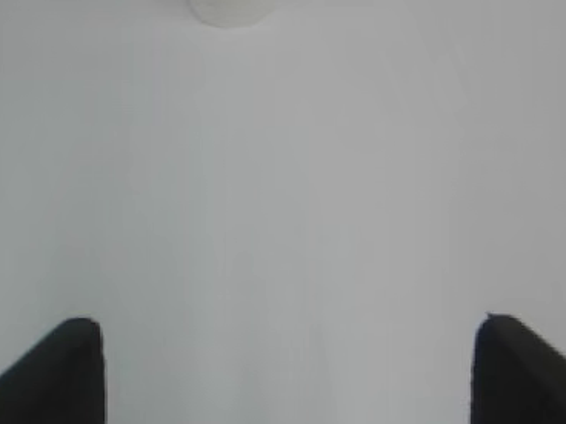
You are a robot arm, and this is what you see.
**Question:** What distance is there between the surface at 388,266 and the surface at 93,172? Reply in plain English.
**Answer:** About 176 mm.

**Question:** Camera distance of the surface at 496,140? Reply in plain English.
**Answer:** Somewhere near 445 mm.

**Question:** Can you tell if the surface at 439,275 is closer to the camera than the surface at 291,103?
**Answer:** Yes.

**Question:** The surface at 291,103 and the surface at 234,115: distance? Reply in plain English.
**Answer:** They're about 36 mm apart.

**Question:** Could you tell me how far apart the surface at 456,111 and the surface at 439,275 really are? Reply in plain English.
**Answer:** My estimate is 117 mm.

